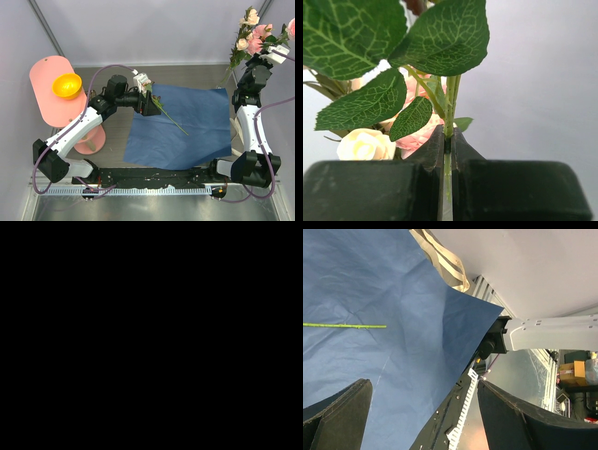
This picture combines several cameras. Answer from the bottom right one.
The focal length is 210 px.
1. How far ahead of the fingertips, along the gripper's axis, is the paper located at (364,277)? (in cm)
33.2 cm
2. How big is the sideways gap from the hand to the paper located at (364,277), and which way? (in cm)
12.9 cm left
